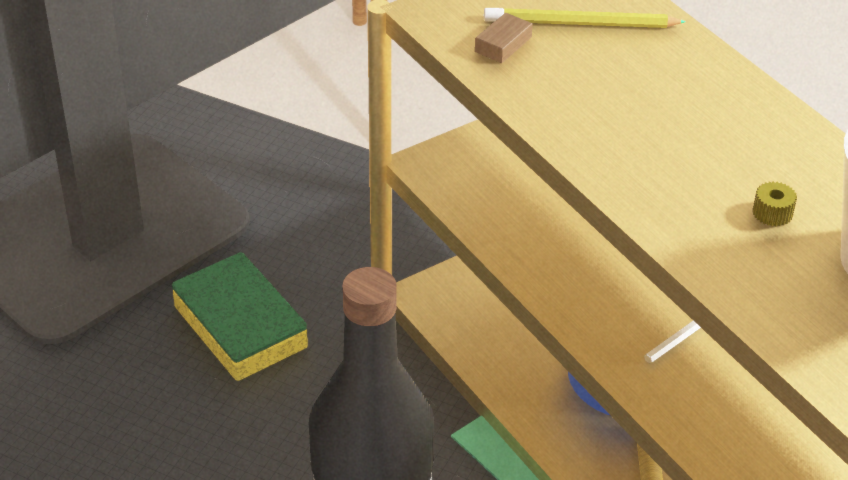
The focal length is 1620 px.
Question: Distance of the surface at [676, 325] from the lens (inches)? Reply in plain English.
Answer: From the lens, the surface at [676, 325] is about 42.7 inches away.

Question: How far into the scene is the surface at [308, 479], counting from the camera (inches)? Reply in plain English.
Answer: The z-distance from the camera to the surface at [308, 479] is 46.5 inches.

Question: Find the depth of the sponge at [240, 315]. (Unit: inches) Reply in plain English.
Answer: The range from the camera to the sponge at [240, 315] is 49.8 inches.

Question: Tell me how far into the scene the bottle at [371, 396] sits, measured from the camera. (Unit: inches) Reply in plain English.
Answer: The distance from the camera to the bottle at [371, 396] is 36.8 inches.

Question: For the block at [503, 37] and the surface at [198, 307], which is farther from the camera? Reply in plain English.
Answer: Ranking the block at [503, 37] and the surface at [198, 307] by depth, the farther comes out as the surface at [198, 307].

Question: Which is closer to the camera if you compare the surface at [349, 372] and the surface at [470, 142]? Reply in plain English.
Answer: In the depth comparison of the surface at [349, 372] and the surface at [470, 142], the closer one is the surface at [349, 372].

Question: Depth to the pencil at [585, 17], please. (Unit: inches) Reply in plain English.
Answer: Seen from the camera, the pencil at [585, 17] lies at a depth of 43.2 inches.

